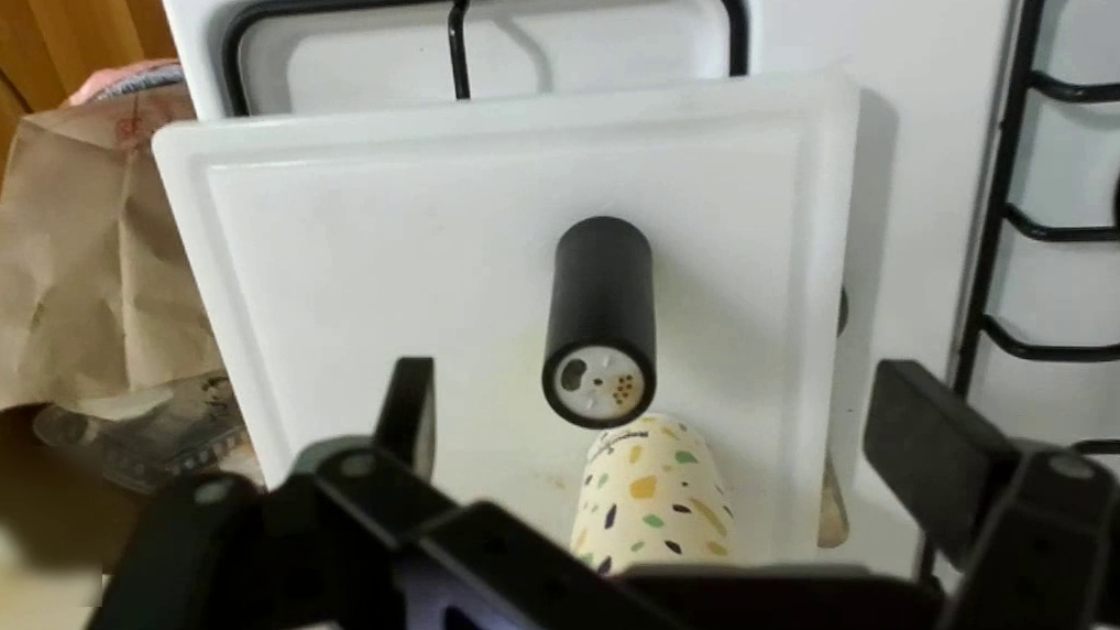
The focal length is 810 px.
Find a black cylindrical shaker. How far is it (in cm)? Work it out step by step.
Pixel: (602, 291)
Opposite edges: (548, 322), (655, 322)
Size in the image = 655 - 548 = 107 px
Physical size ≈ 3.6 cm
Distance = focal length · physical size / size in the image = 810 · 3.6 / 107 = 27.3 cm
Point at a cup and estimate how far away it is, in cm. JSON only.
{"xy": [650, 500], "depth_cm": 31.8}
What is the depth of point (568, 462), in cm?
39.9
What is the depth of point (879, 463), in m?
0.156
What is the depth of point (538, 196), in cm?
33.4
